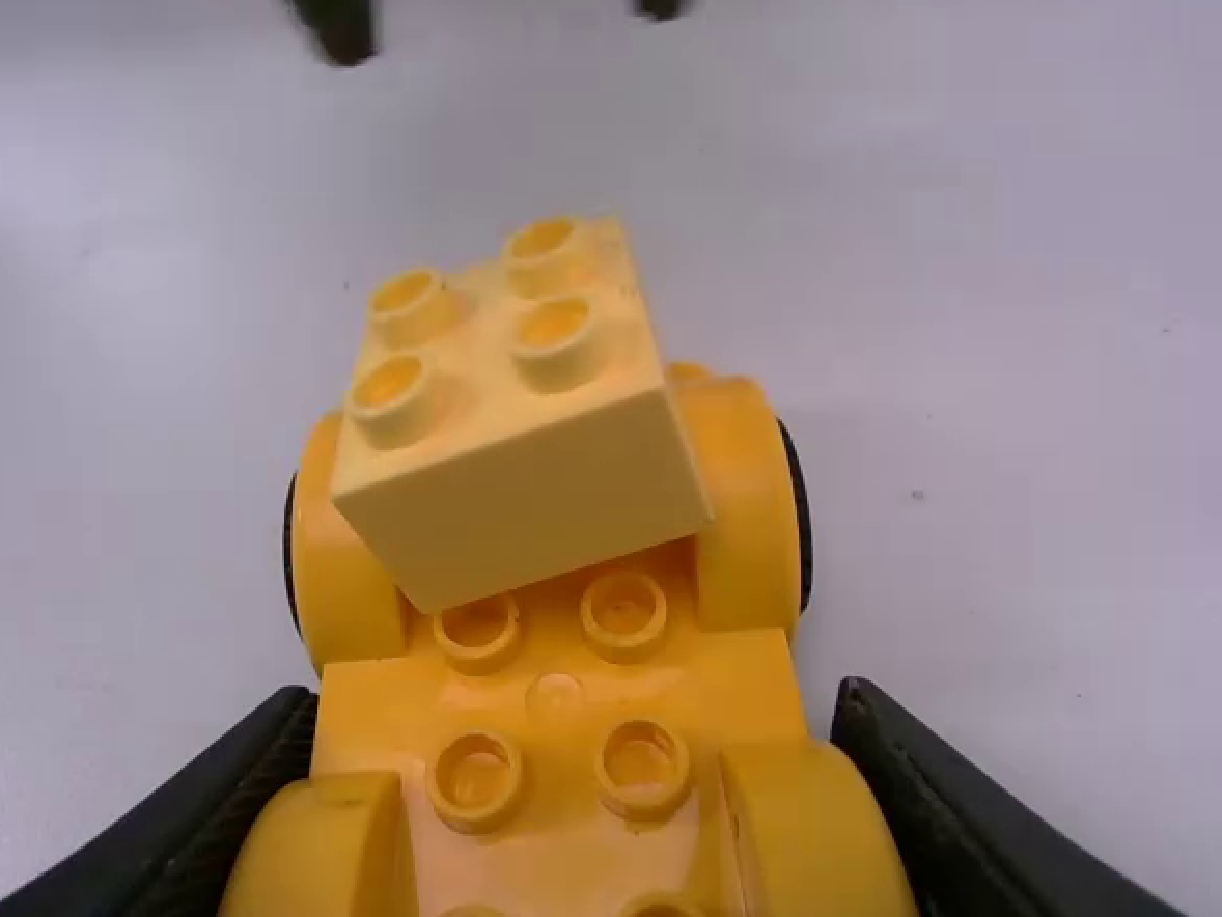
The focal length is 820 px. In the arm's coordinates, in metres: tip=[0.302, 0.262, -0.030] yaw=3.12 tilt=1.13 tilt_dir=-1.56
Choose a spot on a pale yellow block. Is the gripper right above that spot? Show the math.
Pale yellow block: at (525, 469)
Spot straight below the gripper: (574, 731)
Error right in the picture: about -0.001 m
Error up in the picture: about 0.012 m
Picture right, in the arm's axes = (cos(yaw), sin(yaw)) = (cos(3.12), sin(3.12)) = (-1.000, 0.022)
Picture up, in the arm's axes = (-sin(yaw), cos(yaw)) = (-0.022, -1.000)
Move = error right * picture right + error up * picture up = -0.001 * (-1.000, 0.022) + 0.012 * (-0.022, -1.000) = (0.001, -0.012) m
New position = tip + move = (0.302, 0.262) + (0.001, -0.012) = (0.303, 0.250) m
Length of the move = sqrt(0.001^2 + (-0.012)^2) = 0.012 m
Lined up (within 0.02 m)? 0.012 < 0.02, so yes
